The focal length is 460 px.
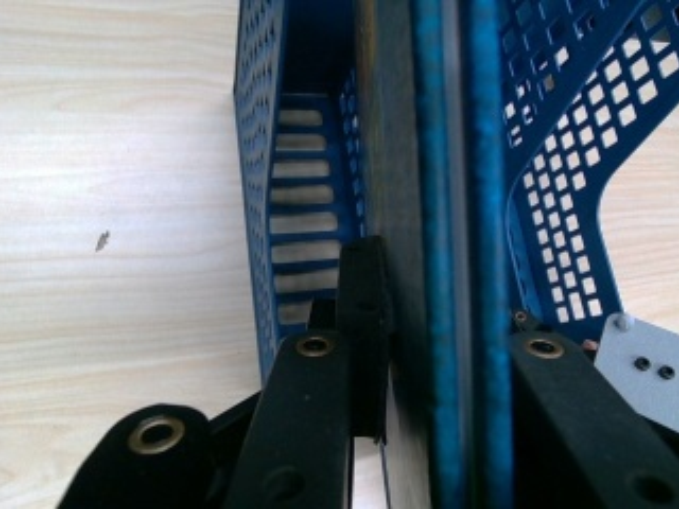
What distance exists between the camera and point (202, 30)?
0.40m

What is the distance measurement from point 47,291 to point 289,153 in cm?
19.9

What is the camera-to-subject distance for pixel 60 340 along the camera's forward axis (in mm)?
309

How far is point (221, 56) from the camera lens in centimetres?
39.3

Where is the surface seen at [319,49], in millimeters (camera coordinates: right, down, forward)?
(-15, -157, 352)

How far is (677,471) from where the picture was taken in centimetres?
4.9

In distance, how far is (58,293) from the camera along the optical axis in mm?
316

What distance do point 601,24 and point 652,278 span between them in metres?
0.32

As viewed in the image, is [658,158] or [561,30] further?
[658,158]

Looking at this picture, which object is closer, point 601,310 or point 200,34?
point 601,310

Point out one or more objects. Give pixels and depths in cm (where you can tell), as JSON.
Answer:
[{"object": "blue picture book", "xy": [433, 244]}, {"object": "blue perforated file rack", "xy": [561, 191], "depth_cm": 36.6}]

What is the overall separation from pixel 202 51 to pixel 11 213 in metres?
0.19

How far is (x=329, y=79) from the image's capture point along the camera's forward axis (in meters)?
0.39

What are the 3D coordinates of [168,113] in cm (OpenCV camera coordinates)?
(-13.5, -11.2, 36.9)

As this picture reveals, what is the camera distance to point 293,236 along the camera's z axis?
36.2 centimetres

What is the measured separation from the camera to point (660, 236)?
46.5cm

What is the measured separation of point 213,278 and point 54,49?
216 millimetres

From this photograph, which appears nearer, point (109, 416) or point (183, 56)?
point (109, 416)
